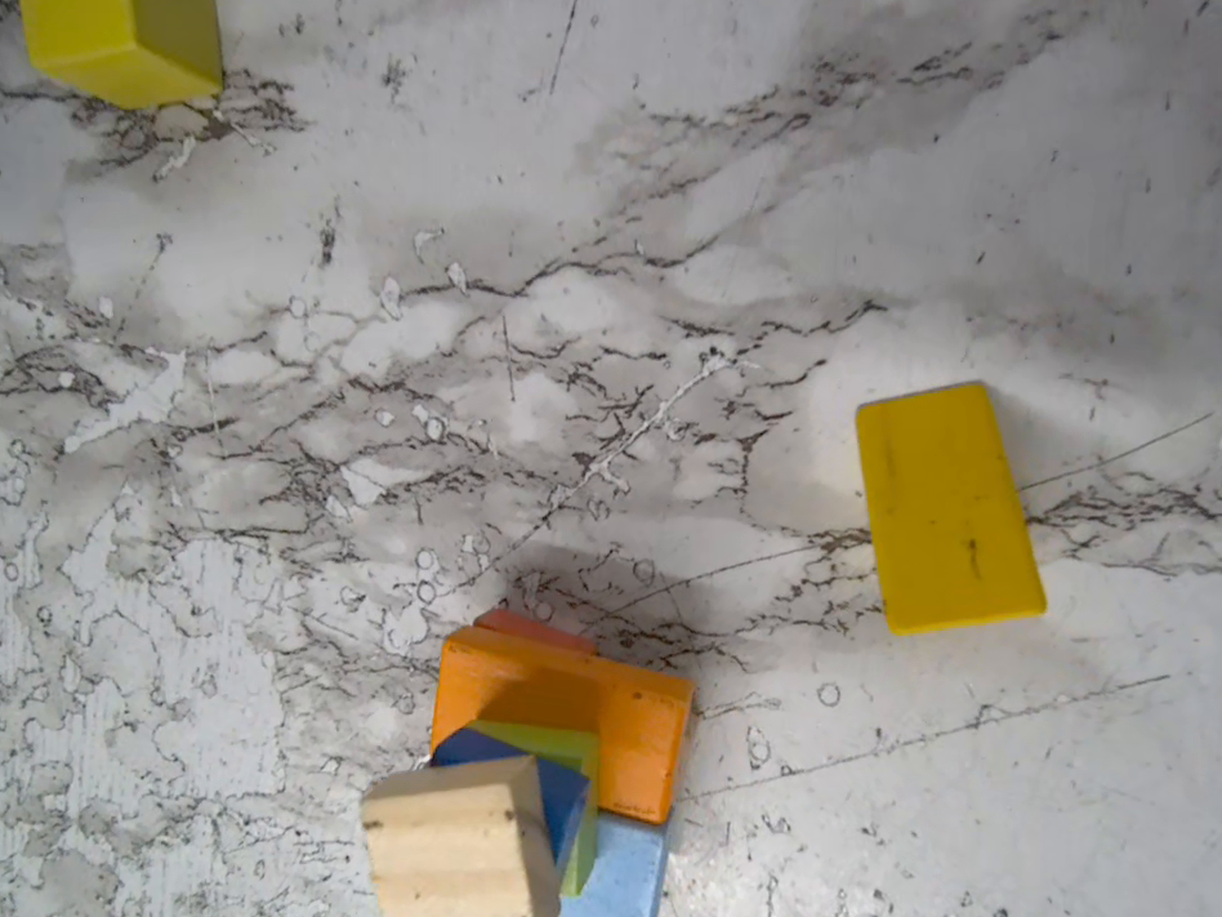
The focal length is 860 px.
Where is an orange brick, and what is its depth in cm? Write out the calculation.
Location: (512, 677)
Edges: (438, 688), (679, 754)
Apparent span = sqrt((679 - 438)**2 + (754 - 688)**2) = 250 px
Real span ~ 5.7 cm
Depth = focal length * real span / apparent span = 860 * 5.7 / 250 = 19.6 cm
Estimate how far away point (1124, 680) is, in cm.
19.6
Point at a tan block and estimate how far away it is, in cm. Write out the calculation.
Location: (453, 823)
Edges: (374, 878), (547, 846)
Apparent span = sqrt((547 - 374)**2 + (878 - 846)**2) = 176 px
Real span ~ 3.2 cm
Depth = focal length * real span / apparent span = 860 * 3.2 / 176 = 15.6 cm
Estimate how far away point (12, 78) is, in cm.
23.4
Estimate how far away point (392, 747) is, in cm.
23.9
